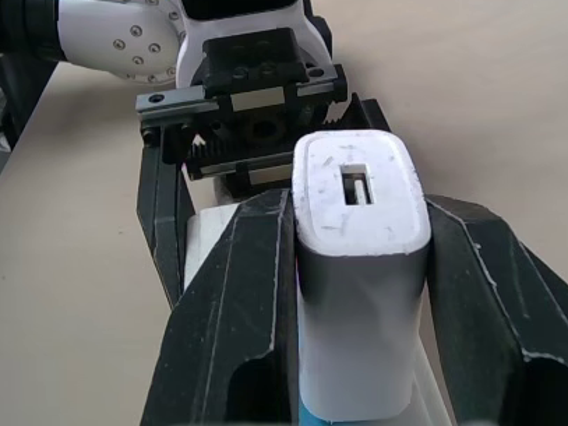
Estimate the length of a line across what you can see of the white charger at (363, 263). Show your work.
Real size ≈ 5.9 cm
Opposite edges: (359, 131), (369, 421)
Size in pixels = √((369 - 359)² + (421 - 131)²) = 290 px
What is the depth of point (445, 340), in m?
0.082
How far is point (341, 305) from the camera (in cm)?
9.2
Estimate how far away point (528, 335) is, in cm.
6.2
